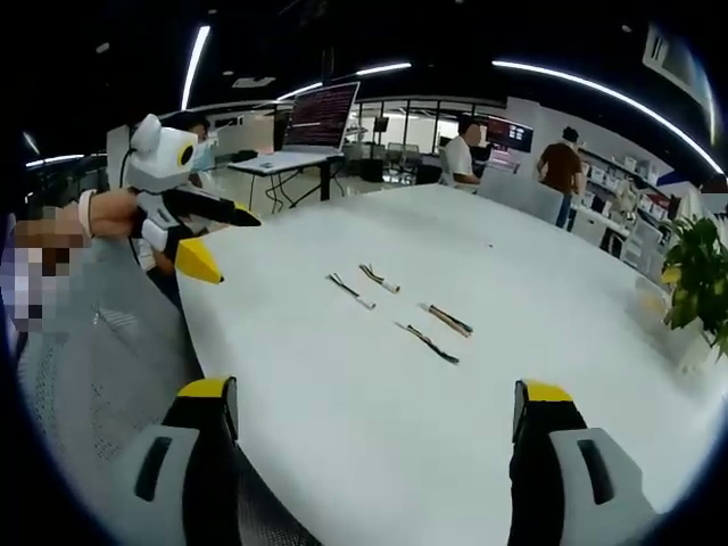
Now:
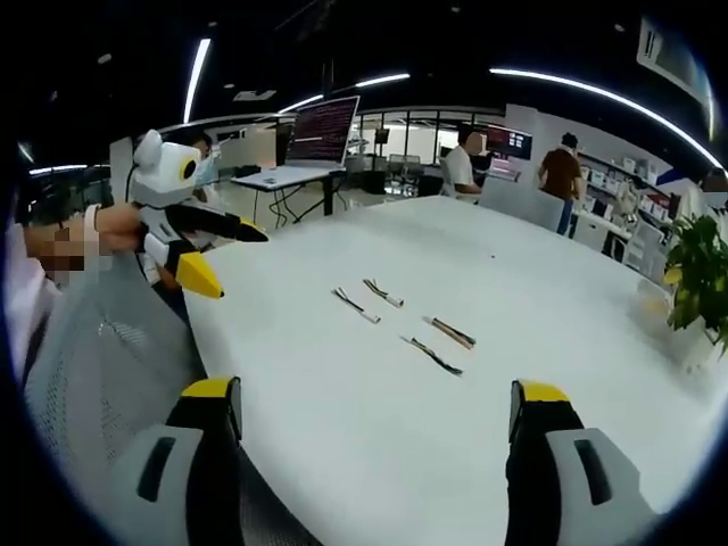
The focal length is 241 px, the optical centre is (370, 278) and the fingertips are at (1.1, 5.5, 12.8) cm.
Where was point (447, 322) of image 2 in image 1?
[444, 310]
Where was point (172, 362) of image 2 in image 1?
[164, 349]
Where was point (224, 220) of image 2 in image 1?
[219, 205]
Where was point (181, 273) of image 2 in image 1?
[180, 259]
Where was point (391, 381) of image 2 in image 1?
[387, 369]
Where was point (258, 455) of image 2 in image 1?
[254, 449]
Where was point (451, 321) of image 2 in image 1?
[447, 309]
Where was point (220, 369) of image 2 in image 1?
[212, 355]
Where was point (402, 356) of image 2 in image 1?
[397, 343]
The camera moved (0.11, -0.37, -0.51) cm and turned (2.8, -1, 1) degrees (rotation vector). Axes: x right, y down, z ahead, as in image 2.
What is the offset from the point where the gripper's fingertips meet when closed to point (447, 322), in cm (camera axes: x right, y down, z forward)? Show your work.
Match in image 1: (444, 310)
Lens distortion: small
Corrected for the turn = (444, 310) rotated by (-2.8, 1, -1) degrees = (450, 321)
Shift in x = 450 - 447 = 3 px, too small to triangulate
Estimated depth: about 33.2 cm
Right of the camera: about 11.1 cm
Down from the camera: about 6.4 cm
From the fingertips = (right, down, depth) - fingertips = (11.1, 6.4, 33.2) - (1.1, 5.5, 12.8) = (10.0, 0.9, 20.4) cm
Between the fingers? no
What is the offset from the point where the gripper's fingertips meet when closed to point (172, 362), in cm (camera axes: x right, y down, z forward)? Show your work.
Match in image 1: (164, 349)
Lens distortion: too large to triangulate
Estimated depth: about 20.1 cm
Right of the camera: about -23.6 cm
Down from the camera: about 10.0 cm
From the fingertips = (right, down, depth) - fingertips = (-23.6, 10.0, 20.1) - (1.1, 5.5, 12.8) = (-24.7, 4.5, 7.3) cm
Between the fingers? no
